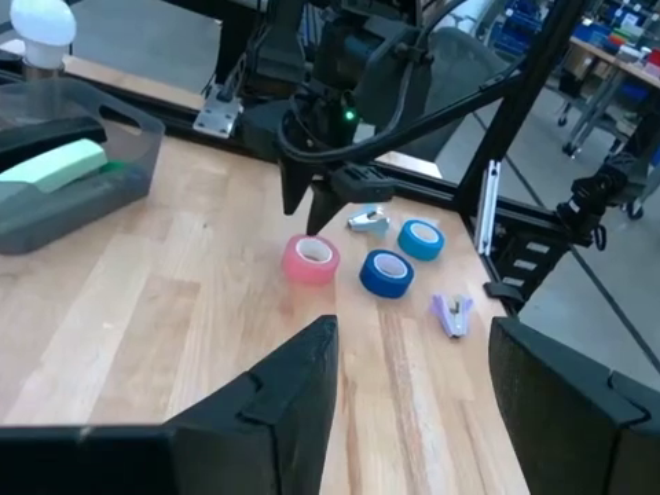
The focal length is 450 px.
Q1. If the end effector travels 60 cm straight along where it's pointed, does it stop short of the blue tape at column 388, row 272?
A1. no

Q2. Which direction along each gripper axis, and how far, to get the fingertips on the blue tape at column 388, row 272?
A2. right: 1.0 cm, then down: 14.2 cm, then forward: 37.9 cm

